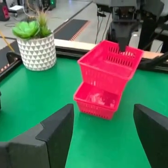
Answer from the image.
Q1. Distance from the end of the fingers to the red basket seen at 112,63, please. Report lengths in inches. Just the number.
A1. 12.8

